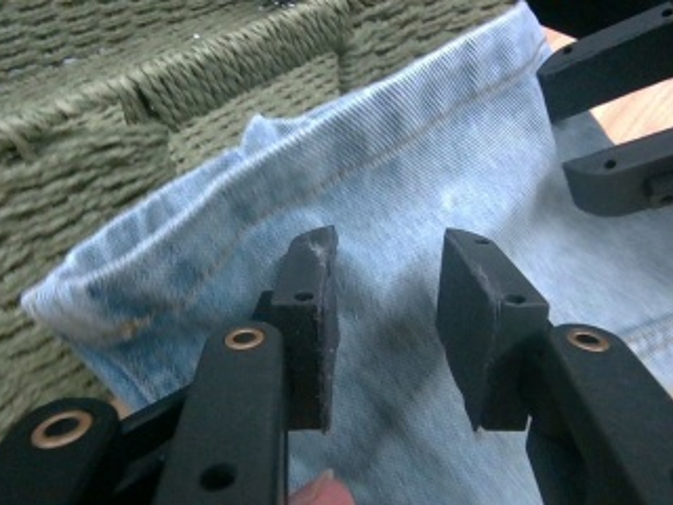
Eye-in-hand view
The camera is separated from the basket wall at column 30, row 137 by 11.7 cm.
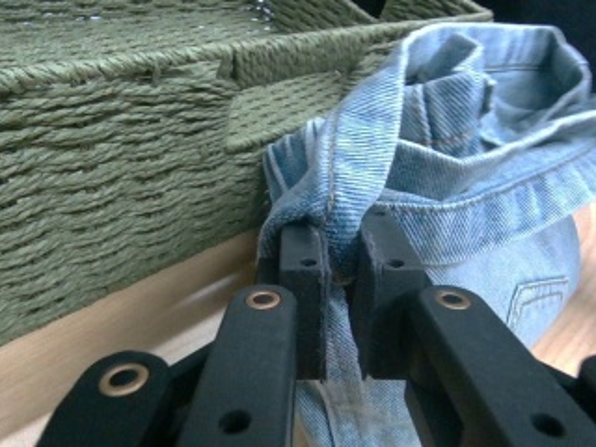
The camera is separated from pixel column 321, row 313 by 8.2 cm.
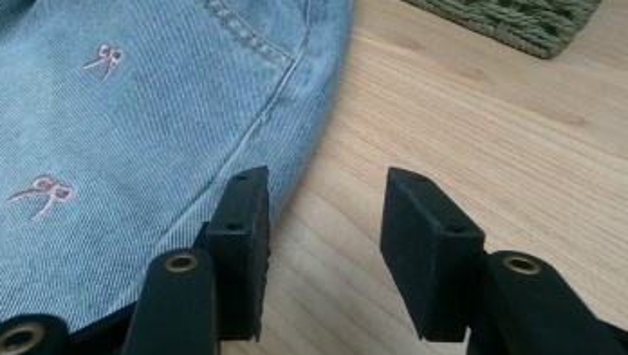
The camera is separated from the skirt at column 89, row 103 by 15.6 cm.
